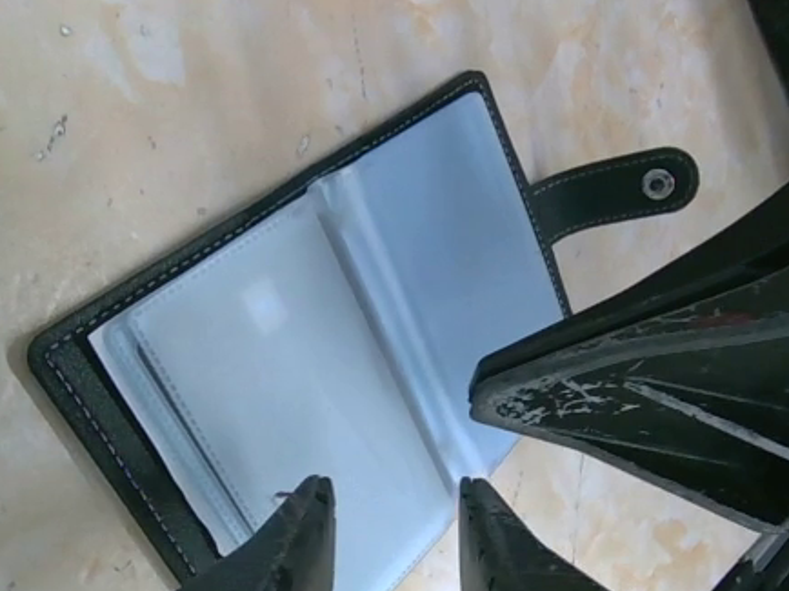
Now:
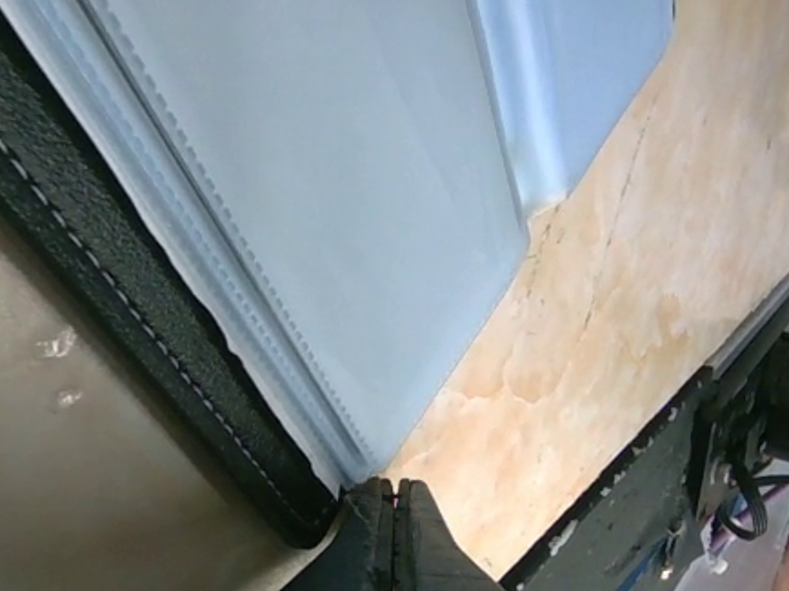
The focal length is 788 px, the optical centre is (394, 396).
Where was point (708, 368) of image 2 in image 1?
[745, 563]
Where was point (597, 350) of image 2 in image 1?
hidden
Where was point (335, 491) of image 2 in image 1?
moved
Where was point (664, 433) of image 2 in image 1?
out of view
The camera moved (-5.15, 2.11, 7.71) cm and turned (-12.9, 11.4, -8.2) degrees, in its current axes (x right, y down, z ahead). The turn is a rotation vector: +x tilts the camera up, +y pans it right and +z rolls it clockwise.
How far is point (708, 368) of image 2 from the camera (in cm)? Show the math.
Match in image 1: (745, 563)
Lens distortion: small
Without the rotation = (745, 563) rotated by (12.9, -11.4, 8.2) degrees = (551, 412)
Disparity in x = 551 - 708 = -157 px
Pixels from centre = 551 - 394 = 157 px
Depth = (focal length * move right - pixels from centre * move ahead) / disparity = (788 * (-5.15) - 157 * 7.71) / (-157) = (-4058.2 - 1210.47) / (-157) = -5268.67 / (-157) = 33.6 cm
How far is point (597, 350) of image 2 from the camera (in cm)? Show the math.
Match in image 1: hidden, so can't triangulate
Estimated depth: about 22.8 cm
